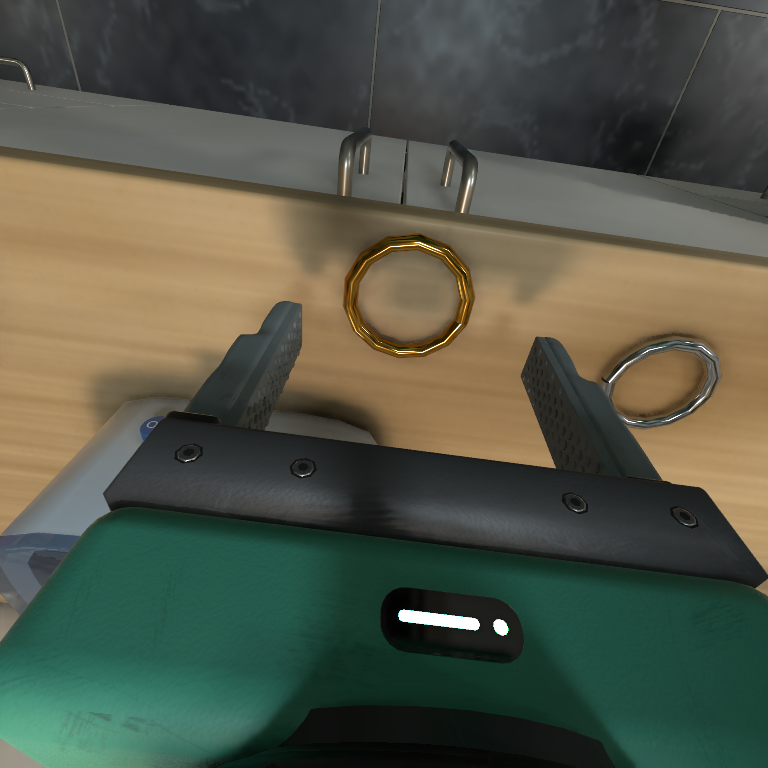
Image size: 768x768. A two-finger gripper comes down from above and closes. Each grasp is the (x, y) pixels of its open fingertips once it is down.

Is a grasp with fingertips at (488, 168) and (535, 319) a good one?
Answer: No

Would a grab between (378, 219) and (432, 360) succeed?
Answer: Yes

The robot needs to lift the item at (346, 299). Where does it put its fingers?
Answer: [[321, 297], [495, 297]]

